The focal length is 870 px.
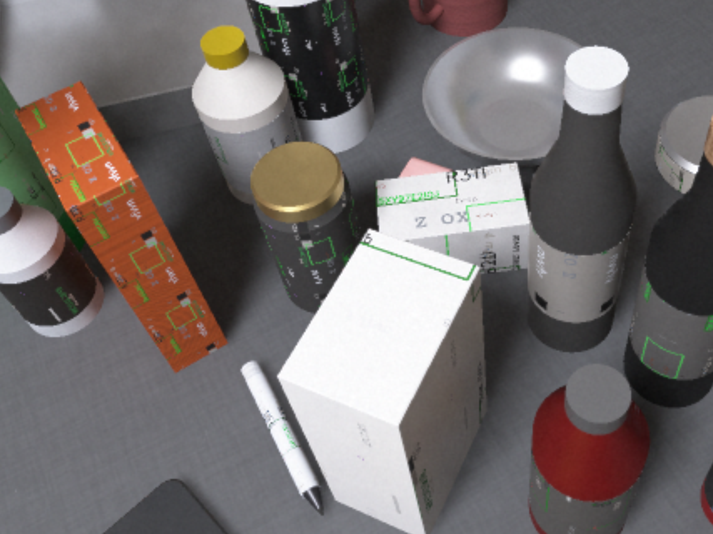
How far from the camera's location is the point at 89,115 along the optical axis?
502mm

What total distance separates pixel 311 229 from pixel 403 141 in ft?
0.650

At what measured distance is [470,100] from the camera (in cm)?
70.9

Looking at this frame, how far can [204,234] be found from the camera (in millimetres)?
678

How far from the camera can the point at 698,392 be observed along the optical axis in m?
0.529

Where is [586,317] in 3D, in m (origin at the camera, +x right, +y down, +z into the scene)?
(0.146, 0.032, 0.538)

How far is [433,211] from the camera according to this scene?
590mm

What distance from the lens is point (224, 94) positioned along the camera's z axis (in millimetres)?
602

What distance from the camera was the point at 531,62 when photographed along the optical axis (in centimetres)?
70.9

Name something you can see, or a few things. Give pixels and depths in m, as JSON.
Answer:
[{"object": "bottle", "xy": [241, 105], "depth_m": 0.604}]

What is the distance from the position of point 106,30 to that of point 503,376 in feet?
1.675

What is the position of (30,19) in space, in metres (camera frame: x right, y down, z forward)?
(-0.307, -0.237, 0.853)

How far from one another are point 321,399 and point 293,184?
17.1 centimetres

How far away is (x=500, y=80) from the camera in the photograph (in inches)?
28.18
